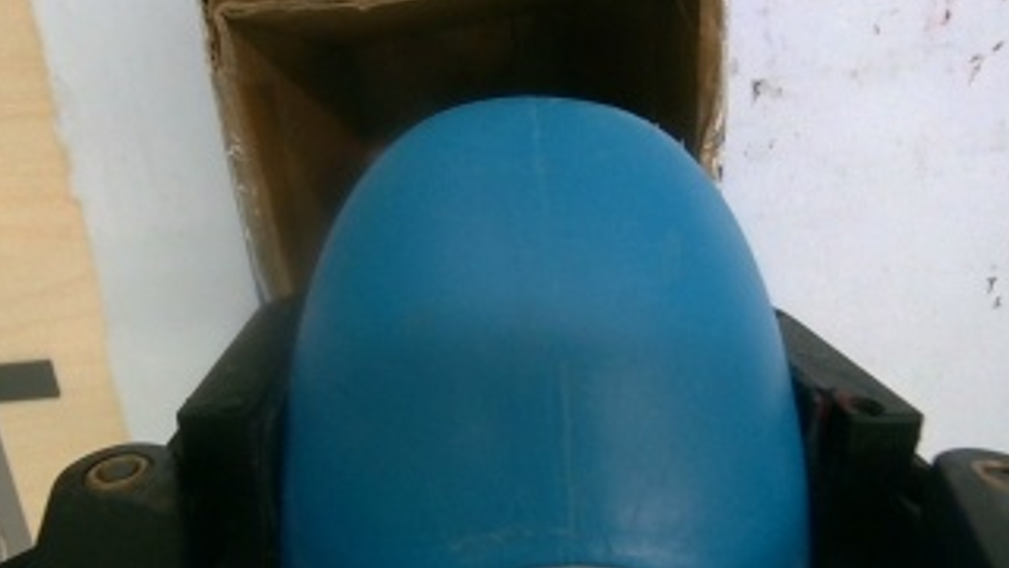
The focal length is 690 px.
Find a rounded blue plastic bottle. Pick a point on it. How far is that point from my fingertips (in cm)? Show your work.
Where the fingertips would meet: at (506, 340), depth ≈ 11.4 cm
Rounded blue plastic bottle: at (543, 411), depth ≈ 6.7 cm
Forward = object depth - fingertip depth = 6.7 - 11.4 = -4.7 cm
Right of the fingertips ≈ 0.0 cm
Down from the fingertips ≈ 0.4 cm
Distance = √(forward² + right² + down²) = √((-4.7)² + 0.0² + 0.4²) = 4.7 cm
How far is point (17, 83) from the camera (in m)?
0.32
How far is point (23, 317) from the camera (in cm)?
35.4
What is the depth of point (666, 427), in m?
0.07
